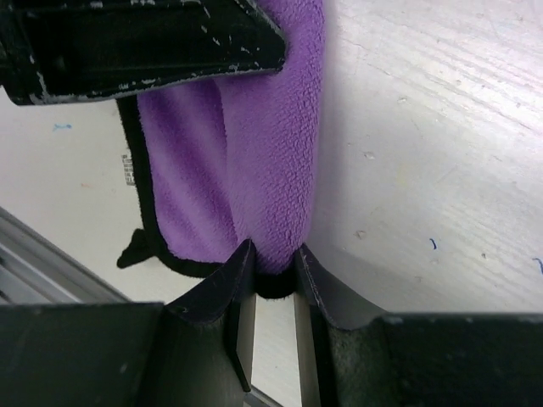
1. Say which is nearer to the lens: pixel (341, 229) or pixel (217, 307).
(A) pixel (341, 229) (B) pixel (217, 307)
B
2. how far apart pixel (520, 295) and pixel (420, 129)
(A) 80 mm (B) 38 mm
A
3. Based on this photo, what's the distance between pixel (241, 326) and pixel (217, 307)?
12 mm
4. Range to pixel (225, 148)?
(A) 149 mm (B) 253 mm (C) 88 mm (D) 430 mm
A
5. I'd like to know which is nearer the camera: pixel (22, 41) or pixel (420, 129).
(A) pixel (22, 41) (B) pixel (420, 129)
A
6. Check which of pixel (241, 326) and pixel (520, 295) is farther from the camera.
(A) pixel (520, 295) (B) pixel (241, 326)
A
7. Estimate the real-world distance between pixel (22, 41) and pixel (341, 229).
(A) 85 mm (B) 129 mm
B
